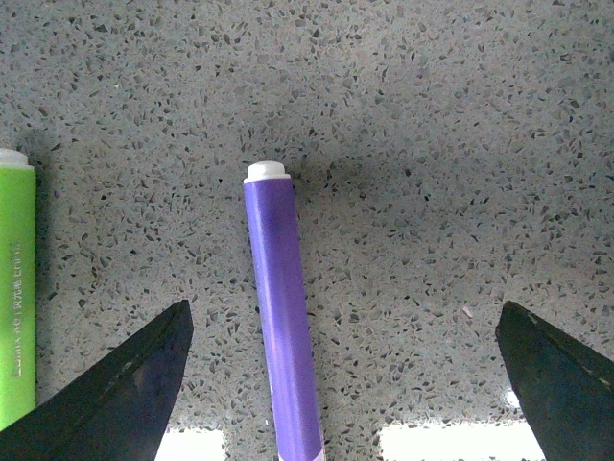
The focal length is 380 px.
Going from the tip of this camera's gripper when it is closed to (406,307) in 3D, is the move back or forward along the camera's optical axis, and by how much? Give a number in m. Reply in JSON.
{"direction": "forward", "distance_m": 0.034}

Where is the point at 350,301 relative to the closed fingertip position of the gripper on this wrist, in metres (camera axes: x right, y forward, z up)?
(0.007, 0.034, -0.002)

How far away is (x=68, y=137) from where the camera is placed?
134 millimetres

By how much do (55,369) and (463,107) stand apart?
0.174 meters

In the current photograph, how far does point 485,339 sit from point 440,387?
2.4cm

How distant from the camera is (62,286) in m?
0.137

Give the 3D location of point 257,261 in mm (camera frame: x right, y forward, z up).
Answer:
(-16, 126, -8)

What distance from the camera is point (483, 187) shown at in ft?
0.435

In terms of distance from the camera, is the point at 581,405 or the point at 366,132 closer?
the point at 581,405

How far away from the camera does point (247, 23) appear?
0.131 meters

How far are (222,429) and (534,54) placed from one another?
172 millimetres

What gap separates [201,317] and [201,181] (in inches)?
1.91

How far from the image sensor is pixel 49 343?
0.456 ft

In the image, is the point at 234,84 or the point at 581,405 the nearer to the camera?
the point at 581,405

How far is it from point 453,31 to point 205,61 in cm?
8.6

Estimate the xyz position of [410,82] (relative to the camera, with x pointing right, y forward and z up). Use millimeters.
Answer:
(35, 131, 53)

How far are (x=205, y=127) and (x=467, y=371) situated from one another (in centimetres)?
12.6

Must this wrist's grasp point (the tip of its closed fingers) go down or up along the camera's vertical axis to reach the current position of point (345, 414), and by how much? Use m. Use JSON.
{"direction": "down", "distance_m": 0.043}

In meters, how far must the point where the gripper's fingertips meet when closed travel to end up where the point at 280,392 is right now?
0.043

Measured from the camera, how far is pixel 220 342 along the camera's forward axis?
0.138 metres

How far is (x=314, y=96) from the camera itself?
0.131m

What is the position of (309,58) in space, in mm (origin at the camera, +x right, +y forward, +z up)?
(1, 131, 61)

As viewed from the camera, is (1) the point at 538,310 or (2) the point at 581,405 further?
(1) the point at 538,310

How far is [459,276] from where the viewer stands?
13.5 cm

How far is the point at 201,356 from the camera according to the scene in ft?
0.452
